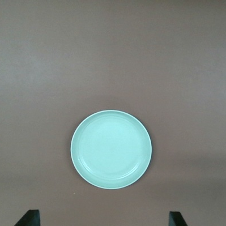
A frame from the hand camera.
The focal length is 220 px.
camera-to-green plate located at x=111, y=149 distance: 55.8cm
